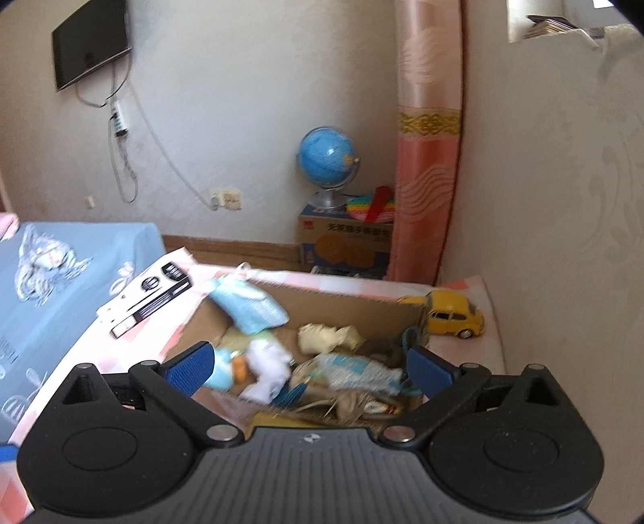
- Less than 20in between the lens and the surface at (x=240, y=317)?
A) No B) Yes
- B) Yes
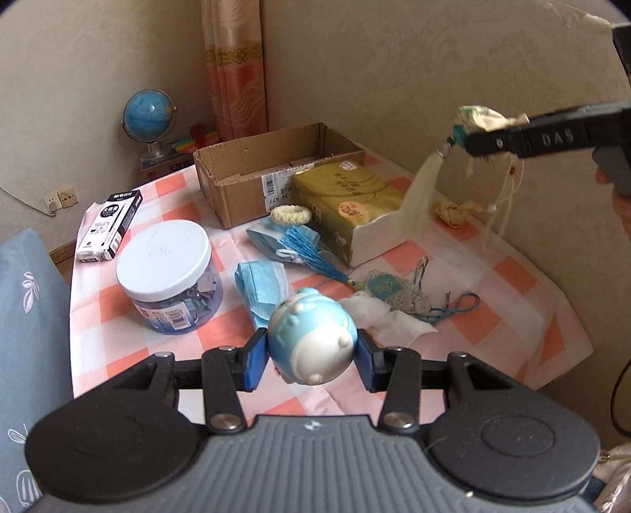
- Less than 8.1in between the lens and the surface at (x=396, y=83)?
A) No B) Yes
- A) No
